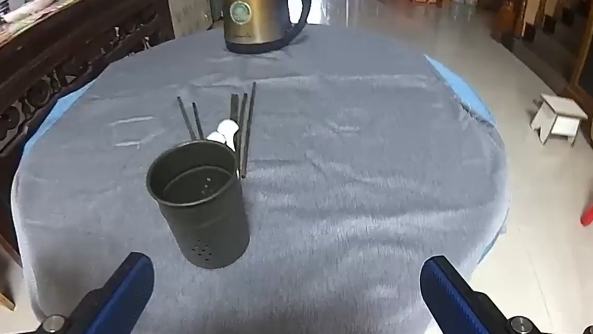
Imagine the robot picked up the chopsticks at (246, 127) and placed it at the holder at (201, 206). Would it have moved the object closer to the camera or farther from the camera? Closer.
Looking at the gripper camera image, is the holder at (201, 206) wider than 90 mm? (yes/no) No.
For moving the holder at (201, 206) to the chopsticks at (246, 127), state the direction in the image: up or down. Up.
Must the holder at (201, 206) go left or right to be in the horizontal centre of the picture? Right.
